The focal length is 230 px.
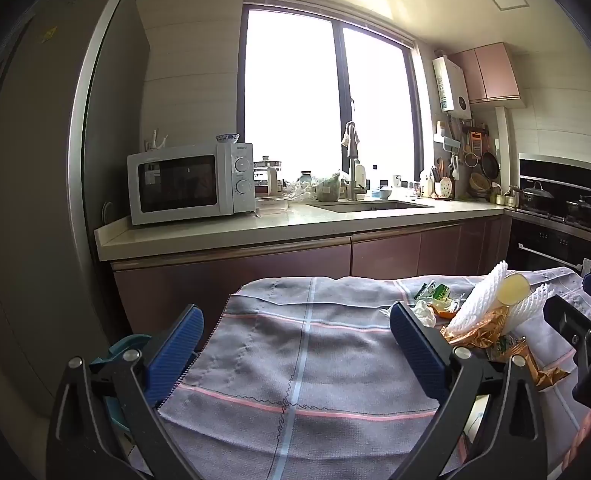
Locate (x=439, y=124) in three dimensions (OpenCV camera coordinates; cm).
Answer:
(111.9, -89.9, 138.5)

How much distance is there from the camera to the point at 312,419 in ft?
0.53

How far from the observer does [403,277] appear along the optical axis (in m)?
0.83

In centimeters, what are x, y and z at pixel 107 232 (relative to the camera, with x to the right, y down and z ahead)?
(-53.0, -2.2, 49.6)

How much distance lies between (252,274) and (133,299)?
35.7 cm

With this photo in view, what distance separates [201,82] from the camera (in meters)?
0.89

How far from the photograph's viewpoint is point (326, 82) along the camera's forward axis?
123.4 centimetres

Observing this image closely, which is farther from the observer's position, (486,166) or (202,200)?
(486,166)

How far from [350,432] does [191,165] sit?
2.512 ft

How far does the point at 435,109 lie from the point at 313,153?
46.07 inches

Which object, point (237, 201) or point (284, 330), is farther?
point (237, 201)

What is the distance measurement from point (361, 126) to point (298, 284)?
4.512 ft

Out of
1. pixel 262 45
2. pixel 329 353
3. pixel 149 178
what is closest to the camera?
pixel 329 353

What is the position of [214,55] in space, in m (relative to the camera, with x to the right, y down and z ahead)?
(-0.422, -0.960, 0.871)

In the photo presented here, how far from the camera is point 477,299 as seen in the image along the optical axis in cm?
21.6

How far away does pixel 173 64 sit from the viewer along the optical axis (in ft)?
2.64

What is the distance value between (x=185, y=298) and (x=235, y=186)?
0.39m

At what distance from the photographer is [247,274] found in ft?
2.00

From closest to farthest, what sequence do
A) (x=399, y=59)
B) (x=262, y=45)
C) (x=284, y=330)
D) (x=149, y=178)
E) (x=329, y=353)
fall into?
(x=329, y=353) → (x=284, y=330) → (x=149, y=178) → (x=262, y=45) → (x=399, y=59)

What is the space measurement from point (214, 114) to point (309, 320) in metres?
1.06

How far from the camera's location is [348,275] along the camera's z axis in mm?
729

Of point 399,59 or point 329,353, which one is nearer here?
point 329,353

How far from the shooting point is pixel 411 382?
0.20 meters
